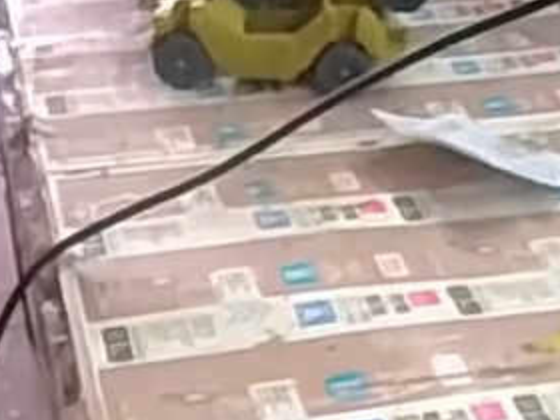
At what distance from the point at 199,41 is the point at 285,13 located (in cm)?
6.6

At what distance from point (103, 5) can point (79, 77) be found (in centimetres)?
11.8

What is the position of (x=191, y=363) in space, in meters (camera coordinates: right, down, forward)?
(-0.045, 0.077, 0.674)

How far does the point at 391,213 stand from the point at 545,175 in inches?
4.01

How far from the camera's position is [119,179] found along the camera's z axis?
82.5 centimetres

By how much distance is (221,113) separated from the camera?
0.894m

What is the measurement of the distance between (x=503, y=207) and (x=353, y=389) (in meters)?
0.202

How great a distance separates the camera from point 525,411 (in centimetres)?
65.6

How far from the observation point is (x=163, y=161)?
2.758 ft

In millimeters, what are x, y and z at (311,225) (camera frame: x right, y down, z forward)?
(18, 9, 783)

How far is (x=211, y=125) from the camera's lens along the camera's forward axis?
875 millimetres

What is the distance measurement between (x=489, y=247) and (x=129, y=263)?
0.677ft

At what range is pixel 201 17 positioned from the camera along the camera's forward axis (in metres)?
0.903

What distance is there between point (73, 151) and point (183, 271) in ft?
0.516

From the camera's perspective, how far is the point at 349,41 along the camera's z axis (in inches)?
35.63

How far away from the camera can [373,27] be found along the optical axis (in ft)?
3.006

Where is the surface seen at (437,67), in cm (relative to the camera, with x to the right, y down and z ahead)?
(11.3, -10.3, 96.9)

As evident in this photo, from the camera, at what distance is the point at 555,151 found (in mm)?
848
